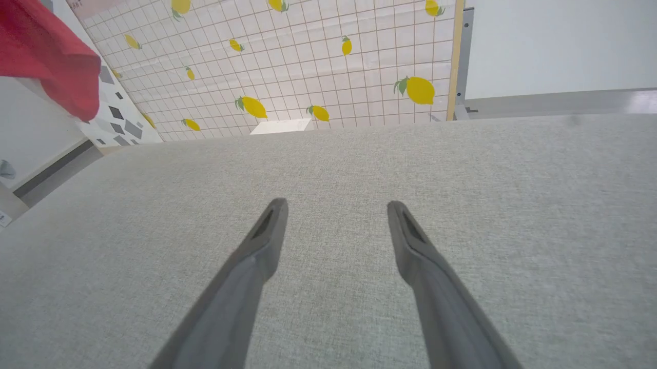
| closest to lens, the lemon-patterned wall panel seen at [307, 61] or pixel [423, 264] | pixel [423, 264] |
